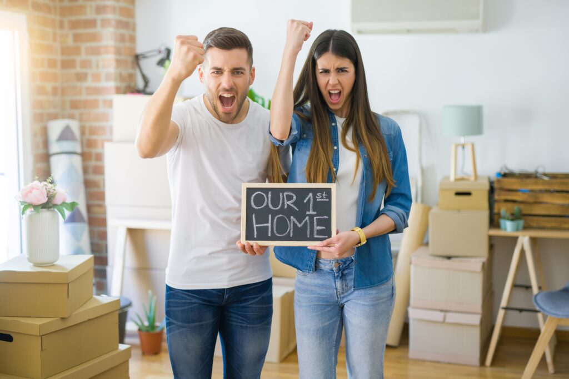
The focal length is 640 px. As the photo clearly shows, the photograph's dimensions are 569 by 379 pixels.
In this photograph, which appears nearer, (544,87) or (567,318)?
(567,318)

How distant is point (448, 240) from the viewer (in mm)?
3660

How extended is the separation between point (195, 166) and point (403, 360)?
7.61 feet

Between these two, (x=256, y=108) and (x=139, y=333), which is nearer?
(x=256, y=108)

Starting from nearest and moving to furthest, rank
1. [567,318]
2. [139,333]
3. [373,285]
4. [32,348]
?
1. [373,285]
2. [32,348]
3. [567,318]
4. [139,333]

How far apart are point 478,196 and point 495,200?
0.42 ft

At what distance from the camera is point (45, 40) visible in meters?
4.23

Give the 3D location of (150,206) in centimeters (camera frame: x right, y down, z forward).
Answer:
(-84, 10, 400)

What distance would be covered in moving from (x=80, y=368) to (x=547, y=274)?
9.53 feet

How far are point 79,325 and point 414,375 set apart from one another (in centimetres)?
187

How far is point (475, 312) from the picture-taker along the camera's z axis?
3.59 m

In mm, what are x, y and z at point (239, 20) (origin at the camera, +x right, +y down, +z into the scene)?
(-309, -1172, 4414)

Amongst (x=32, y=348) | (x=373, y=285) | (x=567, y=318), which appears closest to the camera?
(x=373, y=285)

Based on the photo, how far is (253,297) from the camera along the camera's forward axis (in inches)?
77.8

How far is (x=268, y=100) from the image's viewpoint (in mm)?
4188

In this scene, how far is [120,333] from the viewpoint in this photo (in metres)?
3.68

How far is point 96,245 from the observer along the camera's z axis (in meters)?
4.43

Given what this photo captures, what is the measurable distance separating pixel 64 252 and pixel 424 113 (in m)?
2.49

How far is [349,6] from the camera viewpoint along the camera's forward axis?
4148 mm

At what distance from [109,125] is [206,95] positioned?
2.58 metres

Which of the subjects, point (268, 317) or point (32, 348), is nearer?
point (268, 317)

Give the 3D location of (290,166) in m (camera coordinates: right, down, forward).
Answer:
(0.02, -0.07, 2.01)

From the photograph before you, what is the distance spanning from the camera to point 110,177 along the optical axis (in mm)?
4016
